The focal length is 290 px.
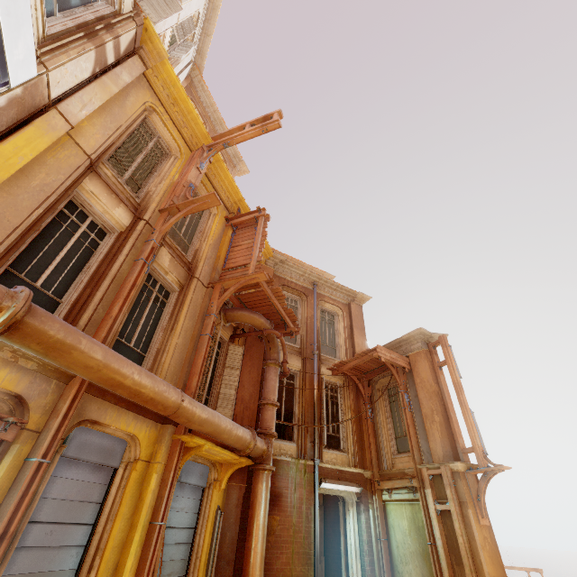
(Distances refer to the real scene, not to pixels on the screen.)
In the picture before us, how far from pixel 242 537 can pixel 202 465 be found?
90.3 inches

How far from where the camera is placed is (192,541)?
22.7 ft

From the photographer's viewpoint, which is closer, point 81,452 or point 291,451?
point 81,452

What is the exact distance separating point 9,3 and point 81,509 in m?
7.33

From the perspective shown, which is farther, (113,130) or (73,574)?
(113,130)

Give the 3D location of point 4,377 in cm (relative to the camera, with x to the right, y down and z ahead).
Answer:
(-392, 122, 398)

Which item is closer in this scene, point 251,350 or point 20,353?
point 20,353

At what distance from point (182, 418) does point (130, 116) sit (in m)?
7.29

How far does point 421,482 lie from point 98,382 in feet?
31.6

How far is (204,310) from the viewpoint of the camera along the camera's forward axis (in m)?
8.47

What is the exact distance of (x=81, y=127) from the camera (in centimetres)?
590

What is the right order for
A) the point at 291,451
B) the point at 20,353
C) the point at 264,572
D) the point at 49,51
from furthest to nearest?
1. the point at 291,451
2. the point at 264,572
3. the point at 49,51
4. the point at 20,353

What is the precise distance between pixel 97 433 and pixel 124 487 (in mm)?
1212

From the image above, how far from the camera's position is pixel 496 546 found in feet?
24.9

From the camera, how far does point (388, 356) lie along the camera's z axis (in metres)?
10.9

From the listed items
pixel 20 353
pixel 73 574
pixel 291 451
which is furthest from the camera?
pixel 291 451

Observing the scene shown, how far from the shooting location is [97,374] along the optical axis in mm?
4184

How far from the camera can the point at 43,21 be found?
468 centimetres

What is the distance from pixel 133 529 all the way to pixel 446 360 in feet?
32.7

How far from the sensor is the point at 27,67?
4254 millimetres

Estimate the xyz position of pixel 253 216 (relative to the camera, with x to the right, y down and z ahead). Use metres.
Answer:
(-1.28, -2.64, 10.64)

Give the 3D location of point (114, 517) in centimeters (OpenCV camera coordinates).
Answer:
(-310, 408, 515)

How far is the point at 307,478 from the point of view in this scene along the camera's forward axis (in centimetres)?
945
